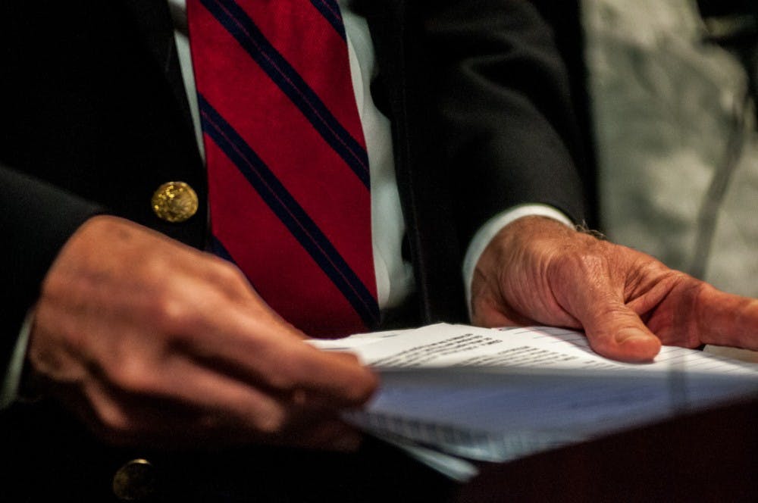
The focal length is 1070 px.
1 cm: is the gold jacket button at pixel column 174, row 201 wider than that?
A. Yes
B. No
A
Can you tell how far the gold jacket button at pixel column 174, row 201 is from the camera?
A. 48.6 cm
B. 33.2 cm
A
